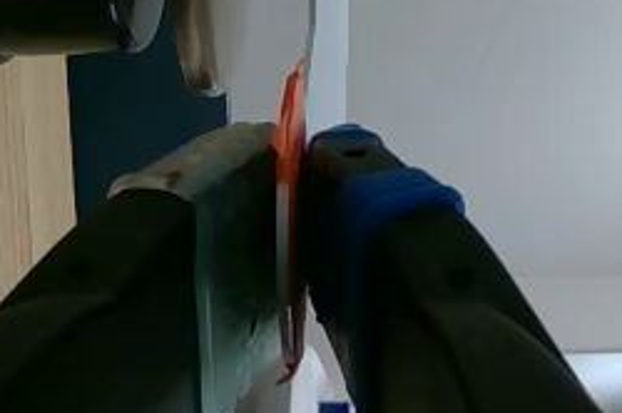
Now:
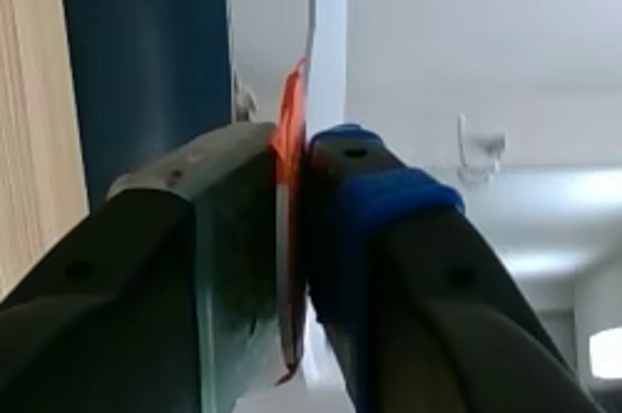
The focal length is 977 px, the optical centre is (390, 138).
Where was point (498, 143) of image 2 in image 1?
hidden
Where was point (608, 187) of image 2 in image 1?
[608, 373]
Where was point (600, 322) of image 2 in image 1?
out of view
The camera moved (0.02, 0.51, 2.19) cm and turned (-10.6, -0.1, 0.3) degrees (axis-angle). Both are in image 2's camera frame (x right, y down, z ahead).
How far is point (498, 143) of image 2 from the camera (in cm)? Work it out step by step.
Match in image 1: hidden, so can't triangulate
Depth by eye ≈ 280.4 cm
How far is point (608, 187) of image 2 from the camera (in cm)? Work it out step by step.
Match in image 1: (608, 373)
Lens distortion: small
With the camera's turn undone = (608, 373) rotated by (10.6, 0.1, -0.3) degrees = (605, 187)
Disparity in x = 605 - 608 = -3 px, too small to triangulate
Depth by eye ≈ 282.2 cm
